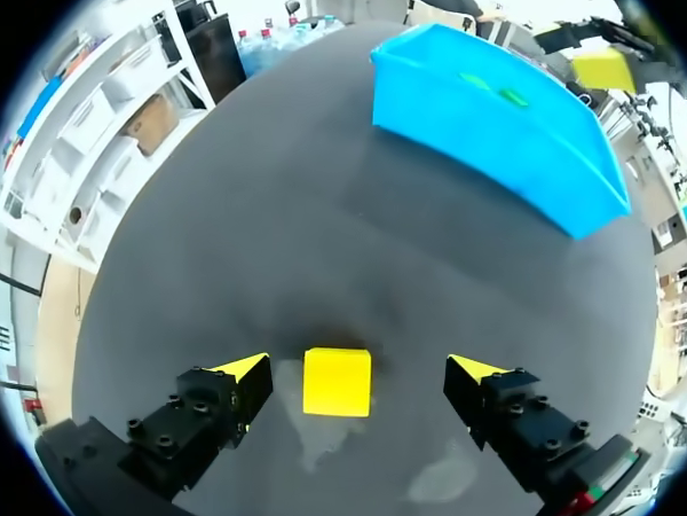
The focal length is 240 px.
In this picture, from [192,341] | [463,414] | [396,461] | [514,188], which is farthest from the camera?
[514,188]

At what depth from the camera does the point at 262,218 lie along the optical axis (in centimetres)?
15.8

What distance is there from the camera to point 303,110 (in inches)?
7.78

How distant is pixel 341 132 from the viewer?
185mm

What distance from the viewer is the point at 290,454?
10.8 cm

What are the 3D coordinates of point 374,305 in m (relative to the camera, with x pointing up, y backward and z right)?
(-0.028, -0.138, 0.018)

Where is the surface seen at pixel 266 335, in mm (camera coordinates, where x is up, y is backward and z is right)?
(-45, -133, -46)

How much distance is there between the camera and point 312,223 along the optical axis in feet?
0.512

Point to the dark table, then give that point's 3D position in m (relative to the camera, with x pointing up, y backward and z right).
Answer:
[266,220], at (0.026, -0.158, -0.053)

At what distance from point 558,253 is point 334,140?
214mm

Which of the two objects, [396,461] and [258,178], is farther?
[258,178]

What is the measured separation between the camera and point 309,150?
0.178 metres

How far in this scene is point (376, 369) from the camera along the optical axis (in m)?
0.125

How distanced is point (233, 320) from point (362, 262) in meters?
0.089

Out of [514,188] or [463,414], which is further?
[514,188]

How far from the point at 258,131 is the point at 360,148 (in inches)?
3.79

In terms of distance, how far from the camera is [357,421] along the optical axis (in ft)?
0.378

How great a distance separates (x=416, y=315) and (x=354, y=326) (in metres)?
0.037
